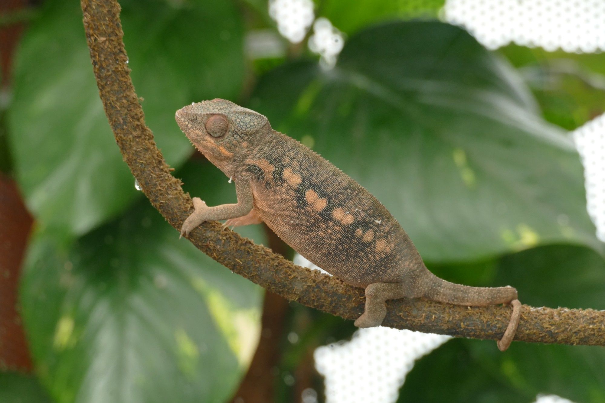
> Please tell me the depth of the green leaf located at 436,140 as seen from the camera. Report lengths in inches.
18.0
